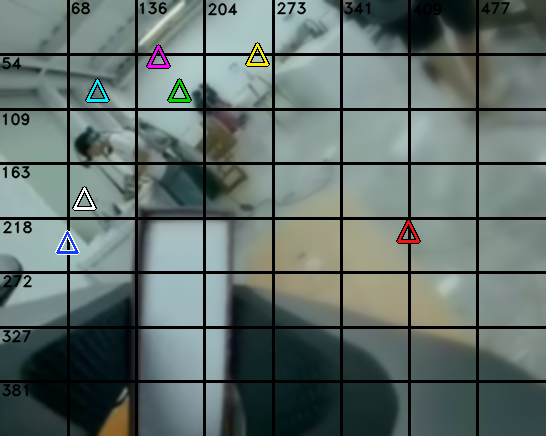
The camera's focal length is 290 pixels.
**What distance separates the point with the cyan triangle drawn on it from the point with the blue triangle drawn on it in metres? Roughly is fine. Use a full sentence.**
Going straight from the point with the cyan triangle drawn on it to the point with the blue triangle drawn on it covers 3.2 m.

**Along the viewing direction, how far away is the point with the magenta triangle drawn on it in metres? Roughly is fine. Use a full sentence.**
From where the picture was taken, the point with the magenta triangle drawn on it is about 3.8 m away.

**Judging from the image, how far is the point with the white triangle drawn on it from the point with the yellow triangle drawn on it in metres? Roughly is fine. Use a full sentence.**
Between the point with the white triangle drawn on it and the point with the yellow triangle drawn on it, the distance is 3.4 m.

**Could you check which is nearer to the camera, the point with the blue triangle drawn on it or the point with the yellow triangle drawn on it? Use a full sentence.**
Looking at the point with the blue triangle drawn on it and the point with the yellow triangle drawn on it, what sits nearer the lens is the point with the blue triangle drawn on it.

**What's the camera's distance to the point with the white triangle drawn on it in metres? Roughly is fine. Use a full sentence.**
The range from the camera to the point with the white triangle drawn on it is 2.3 m.

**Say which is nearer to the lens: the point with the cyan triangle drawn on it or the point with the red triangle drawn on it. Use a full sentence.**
For the point with the cyan triangle drawn on it versus the point with the red triangle drawn on it, closer to the camera is the point with the red triangle drawn on it.

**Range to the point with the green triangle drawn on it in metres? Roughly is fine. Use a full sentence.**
The distance from the camera to the point with the green triangle drawn on it is 4.1 m.

